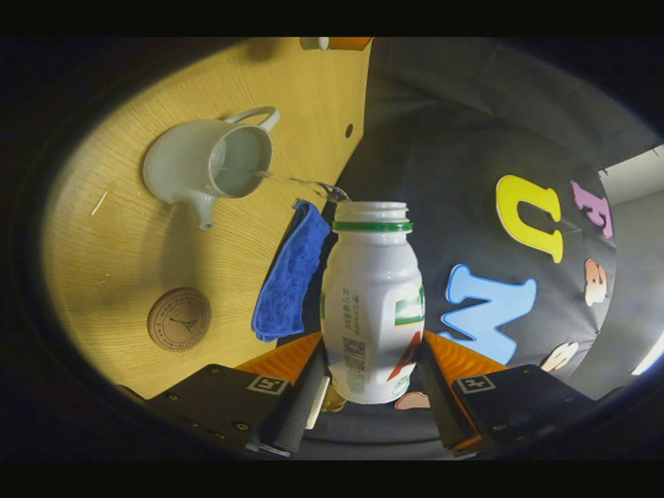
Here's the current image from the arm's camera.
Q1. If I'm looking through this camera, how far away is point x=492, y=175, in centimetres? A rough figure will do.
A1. 51 cm

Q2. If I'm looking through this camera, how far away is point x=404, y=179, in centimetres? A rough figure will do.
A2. 56 cm

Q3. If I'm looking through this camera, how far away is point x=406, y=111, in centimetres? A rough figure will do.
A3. 61 cm

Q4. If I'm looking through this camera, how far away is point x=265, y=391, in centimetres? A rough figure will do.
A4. 7 cm

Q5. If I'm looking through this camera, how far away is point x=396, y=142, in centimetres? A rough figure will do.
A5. 60 cm

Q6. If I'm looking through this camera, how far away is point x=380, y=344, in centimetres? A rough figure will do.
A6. 10 cm

